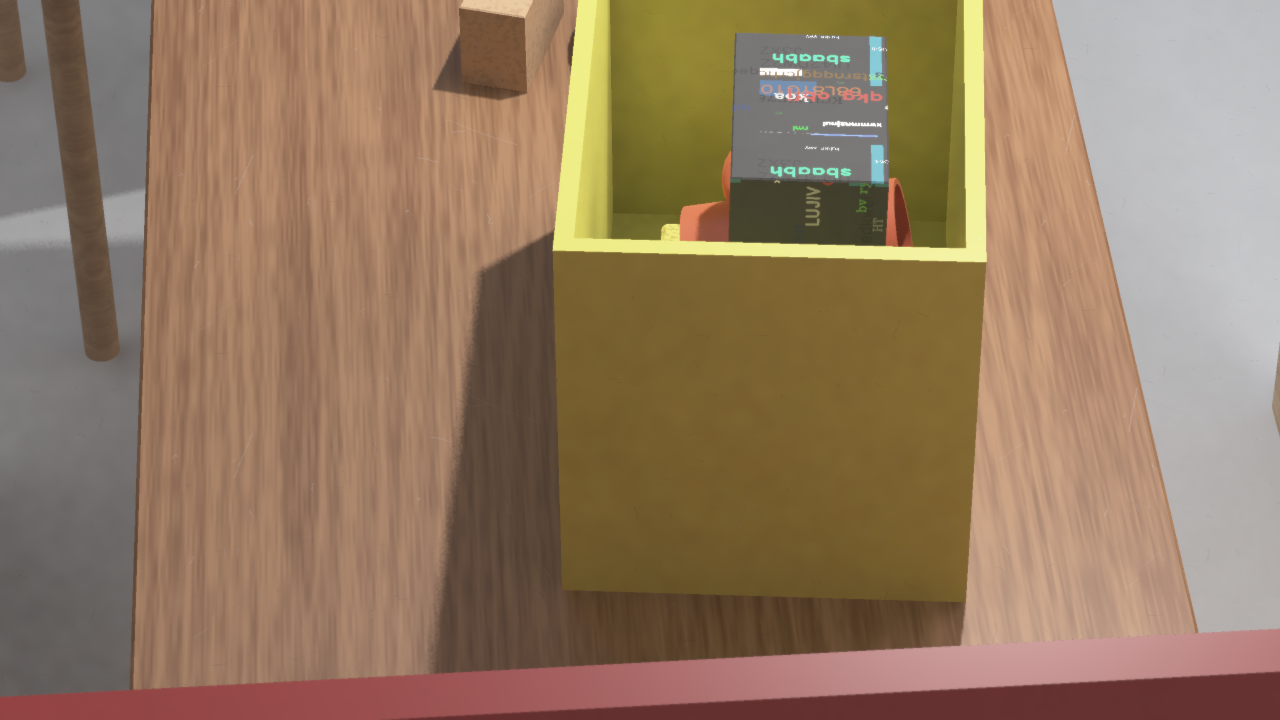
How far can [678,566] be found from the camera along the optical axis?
2.107 meters

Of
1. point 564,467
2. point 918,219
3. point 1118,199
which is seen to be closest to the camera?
point 564,467

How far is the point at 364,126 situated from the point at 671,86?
212 mm

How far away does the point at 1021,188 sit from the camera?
235.5cm

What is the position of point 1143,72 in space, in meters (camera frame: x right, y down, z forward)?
(0.431, -0.246, 3.663)

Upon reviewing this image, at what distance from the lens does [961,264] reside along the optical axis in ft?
6.460

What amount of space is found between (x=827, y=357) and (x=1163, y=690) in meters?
0.593

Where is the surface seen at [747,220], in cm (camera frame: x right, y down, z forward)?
(5.1, -6.6, 203.6)

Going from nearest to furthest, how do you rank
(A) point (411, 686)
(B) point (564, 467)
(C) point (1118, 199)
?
(A) point (411, 686)
(B) point (564, 467)
(C) point (1118, 199)

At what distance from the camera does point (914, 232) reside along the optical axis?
2.323 metres

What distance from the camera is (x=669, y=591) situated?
6.951 ft

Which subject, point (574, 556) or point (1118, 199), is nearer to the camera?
point (574, 556)

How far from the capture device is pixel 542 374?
2242 millimetres

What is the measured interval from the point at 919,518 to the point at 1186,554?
1177mm

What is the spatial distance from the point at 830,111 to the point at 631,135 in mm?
252

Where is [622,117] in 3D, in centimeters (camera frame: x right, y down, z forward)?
(-0.9, -13.0, 229.3)

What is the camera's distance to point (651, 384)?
2.028 meters

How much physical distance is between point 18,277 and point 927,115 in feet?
4.467

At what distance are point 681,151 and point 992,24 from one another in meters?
0.256

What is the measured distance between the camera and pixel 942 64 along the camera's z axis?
225.8cm

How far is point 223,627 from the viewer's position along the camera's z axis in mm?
2104

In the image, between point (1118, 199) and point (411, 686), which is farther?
point (1118, 199)

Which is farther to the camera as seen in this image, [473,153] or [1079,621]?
[473,153]
